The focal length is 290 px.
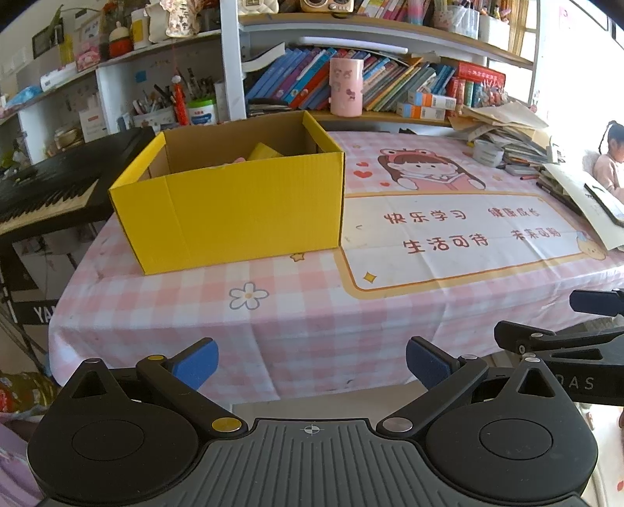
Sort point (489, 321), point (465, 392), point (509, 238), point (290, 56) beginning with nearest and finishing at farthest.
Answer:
point (465, 392) < point (489, 321) < point (509, 238) < point (290, 56)

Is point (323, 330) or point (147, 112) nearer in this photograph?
point (323, 330)

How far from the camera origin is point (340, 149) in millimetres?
263

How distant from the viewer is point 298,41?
581mm

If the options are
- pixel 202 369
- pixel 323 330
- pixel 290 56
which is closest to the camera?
pixel 202 369

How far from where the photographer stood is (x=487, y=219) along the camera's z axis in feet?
1.303

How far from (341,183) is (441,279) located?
0.150 meters

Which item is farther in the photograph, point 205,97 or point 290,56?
point 205,97

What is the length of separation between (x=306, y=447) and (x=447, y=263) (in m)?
0.314

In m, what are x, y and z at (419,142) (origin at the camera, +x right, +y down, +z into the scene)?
(0.272, -0.324, 0.663)

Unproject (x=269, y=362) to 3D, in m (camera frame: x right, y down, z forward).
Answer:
(-0.048, 0.102, 0.306)

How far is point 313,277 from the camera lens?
0.997ft

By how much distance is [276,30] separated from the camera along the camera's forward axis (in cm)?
67.4

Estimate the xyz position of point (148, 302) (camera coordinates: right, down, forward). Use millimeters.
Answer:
(-177, 36, 275)

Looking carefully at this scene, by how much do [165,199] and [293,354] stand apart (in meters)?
0.205

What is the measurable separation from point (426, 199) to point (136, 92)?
3.266ft

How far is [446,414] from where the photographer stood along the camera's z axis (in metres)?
0.060

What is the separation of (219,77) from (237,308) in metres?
0.853

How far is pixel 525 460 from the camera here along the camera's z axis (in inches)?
1.52

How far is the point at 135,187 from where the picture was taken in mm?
231

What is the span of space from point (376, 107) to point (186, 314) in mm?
768

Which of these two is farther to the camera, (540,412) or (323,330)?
(323,330)

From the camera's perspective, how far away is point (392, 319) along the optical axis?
281mm
